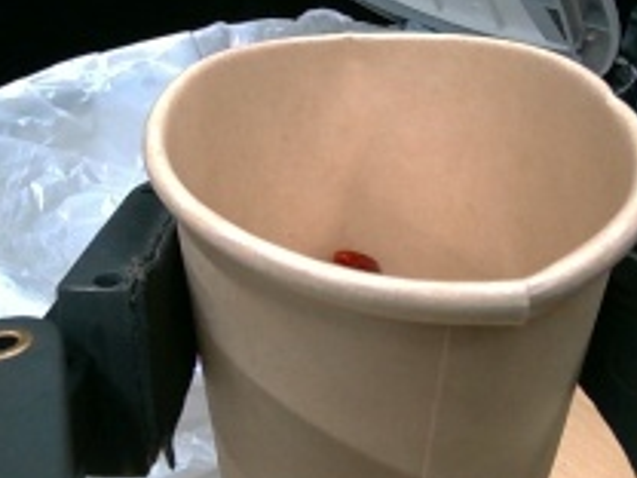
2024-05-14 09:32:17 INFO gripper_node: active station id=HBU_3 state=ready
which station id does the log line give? The log line gives station id HBU_3.
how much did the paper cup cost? can't tell from the photo
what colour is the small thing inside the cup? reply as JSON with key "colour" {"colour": "red"}
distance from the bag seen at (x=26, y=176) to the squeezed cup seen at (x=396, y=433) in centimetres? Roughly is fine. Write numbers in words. twenty-one centimetres
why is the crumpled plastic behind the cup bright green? It isn't green; the crumpled plastic is whitish and translucent.
